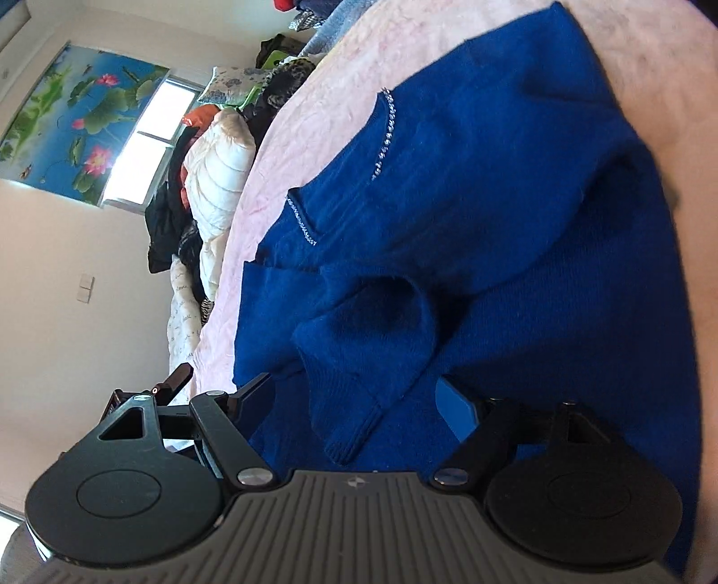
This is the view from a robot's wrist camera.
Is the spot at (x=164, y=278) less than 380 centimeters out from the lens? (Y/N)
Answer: Y
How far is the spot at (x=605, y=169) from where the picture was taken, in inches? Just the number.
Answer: 3.8
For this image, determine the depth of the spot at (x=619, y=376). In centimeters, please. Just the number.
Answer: 8.4
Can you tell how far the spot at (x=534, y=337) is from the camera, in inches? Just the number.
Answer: 4.6
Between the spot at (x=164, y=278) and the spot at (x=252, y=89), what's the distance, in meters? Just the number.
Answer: 1.319
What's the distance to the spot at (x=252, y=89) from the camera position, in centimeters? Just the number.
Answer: 170.0
